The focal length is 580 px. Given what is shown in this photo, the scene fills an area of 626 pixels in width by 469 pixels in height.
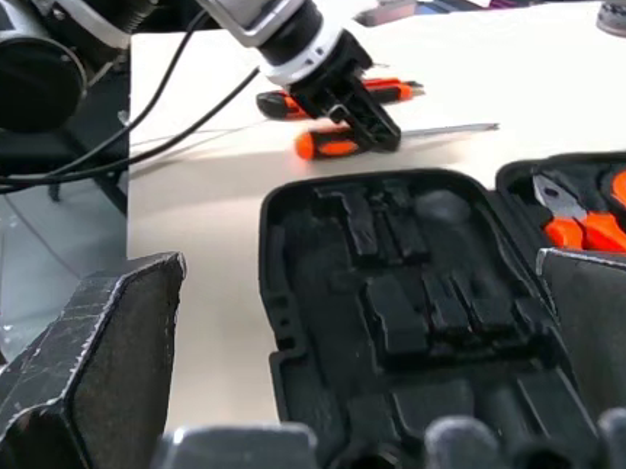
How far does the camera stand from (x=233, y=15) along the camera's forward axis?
330mm

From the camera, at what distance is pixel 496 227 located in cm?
32.0

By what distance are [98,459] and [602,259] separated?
0.231 ft

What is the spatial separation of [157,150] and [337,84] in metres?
0.145

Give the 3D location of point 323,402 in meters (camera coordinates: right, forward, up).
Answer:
(0.004, 0.234, -0.069)

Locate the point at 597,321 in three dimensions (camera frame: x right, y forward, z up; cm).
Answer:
(4.2, 8.2, -1.3)

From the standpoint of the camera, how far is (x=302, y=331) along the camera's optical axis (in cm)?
26.0

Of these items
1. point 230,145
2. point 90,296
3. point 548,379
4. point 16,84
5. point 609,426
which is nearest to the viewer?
point 609,426

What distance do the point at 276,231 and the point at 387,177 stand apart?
0.085 metres

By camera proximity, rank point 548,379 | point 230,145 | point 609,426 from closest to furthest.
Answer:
point 609,426, point 548,379, point 230,145

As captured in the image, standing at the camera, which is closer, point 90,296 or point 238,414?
point 90,296

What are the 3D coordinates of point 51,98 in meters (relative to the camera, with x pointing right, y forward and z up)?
(-0.148, 0.328, 0.077)

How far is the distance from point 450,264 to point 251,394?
0.127 meters

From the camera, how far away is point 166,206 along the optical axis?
0.379 m

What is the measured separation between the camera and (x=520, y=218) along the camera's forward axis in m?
0.321

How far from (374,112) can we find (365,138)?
0.022 meters

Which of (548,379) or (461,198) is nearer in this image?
(548,379)

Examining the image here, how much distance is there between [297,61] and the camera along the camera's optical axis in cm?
36.1

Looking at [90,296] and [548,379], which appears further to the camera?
[548,379]

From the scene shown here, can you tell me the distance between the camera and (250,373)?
268 millimetres

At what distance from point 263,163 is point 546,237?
0.674 ft

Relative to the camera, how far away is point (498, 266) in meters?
0.299

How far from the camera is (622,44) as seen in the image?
616mm
